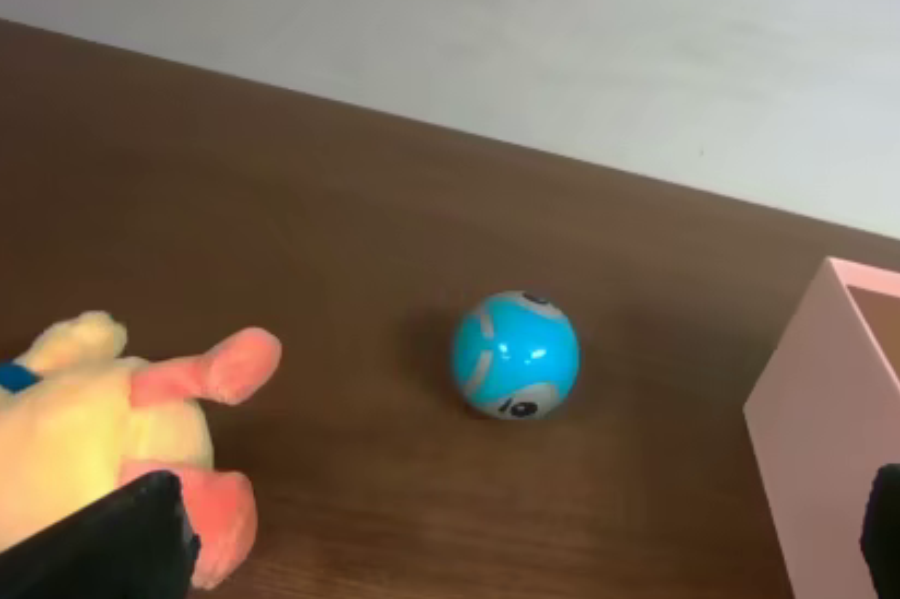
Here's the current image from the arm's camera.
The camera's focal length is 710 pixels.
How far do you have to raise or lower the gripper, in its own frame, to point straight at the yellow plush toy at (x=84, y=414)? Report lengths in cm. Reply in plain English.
For the arm to point straight at the yellow plush toy at (x=84, y=414), its up/down shift in the gripper frame is 7.1 cm down.

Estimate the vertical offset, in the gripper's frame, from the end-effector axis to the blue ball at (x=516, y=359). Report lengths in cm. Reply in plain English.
The gripper's vertical error to the blue ball at (x=516, y=359), expressed in its own frame, is 10.5 cm down.

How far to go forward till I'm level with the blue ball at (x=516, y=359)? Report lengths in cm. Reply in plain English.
The remaining forward travel before the fingers are even with the blue ball at (x=516, y=359) is 18.8 cm.

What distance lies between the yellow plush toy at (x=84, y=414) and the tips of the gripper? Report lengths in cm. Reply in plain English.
The yellow plush toy at (x=84, y=414) lies roughly 19.2 cm from the fingertips.

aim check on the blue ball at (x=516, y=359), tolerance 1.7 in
no

